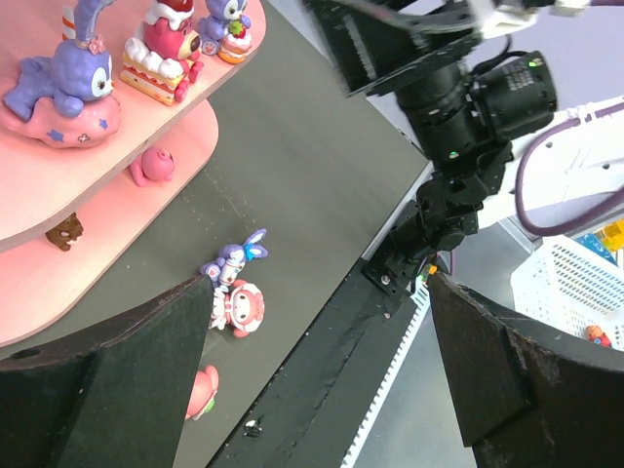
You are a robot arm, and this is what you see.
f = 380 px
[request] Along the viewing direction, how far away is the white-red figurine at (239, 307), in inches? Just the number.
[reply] 15.6
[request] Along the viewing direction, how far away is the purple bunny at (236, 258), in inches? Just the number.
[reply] 16.1
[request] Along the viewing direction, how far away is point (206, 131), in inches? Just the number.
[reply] 19.1
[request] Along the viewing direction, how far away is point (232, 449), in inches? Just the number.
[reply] 14.3
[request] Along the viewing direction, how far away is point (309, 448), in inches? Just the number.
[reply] 15.6
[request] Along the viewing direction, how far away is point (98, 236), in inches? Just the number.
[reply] 14.4
